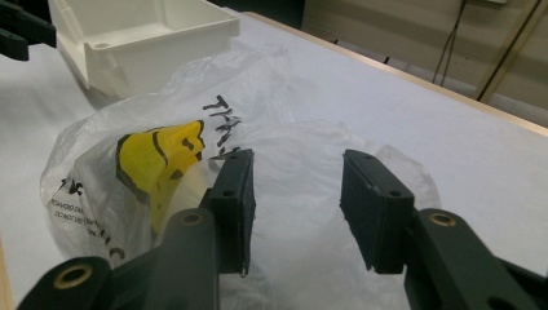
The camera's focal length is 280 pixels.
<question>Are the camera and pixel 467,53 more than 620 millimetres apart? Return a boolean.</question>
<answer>True</answer>
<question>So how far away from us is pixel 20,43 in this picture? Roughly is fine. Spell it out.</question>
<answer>Two hundred eighty-nine millimetres.</answer>
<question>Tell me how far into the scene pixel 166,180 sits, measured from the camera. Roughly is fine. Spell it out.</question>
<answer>One hundred eighty-three millimetres.</answer>
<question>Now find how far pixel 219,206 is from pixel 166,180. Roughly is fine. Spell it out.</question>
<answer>One hundred twenty-four millimetres.</answer>
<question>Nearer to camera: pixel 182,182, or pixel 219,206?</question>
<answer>Pixel 219,206.</answer>
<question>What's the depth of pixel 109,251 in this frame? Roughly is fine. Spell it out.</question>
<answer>One hundred eighty-three millimetres.</answer>
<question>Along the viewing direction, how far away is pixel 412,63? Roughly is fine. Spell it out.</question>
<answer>One thousand three hundred ninety-three millimetres.</answer>
